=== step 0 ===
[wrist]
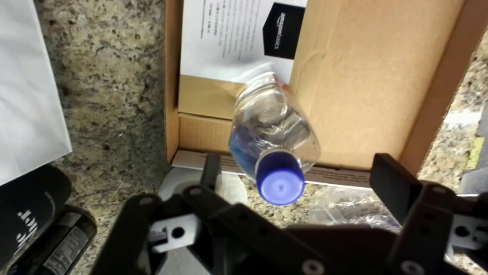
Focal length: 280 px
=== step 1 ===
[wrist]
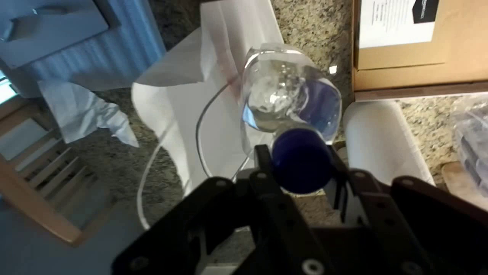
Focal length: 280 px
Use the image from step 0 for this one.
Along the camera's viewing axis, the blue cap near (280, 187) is 17.1 centimetres out.
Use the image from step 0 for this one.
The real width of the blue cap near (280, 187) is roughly 2.9 centimetres.
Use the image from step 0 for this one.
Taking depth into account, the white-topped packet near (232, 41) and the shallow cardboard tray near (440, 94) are 25.4 centimetres apart.
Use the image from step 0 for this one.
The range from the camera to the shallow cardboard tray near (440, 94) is 33.4 centimetres.
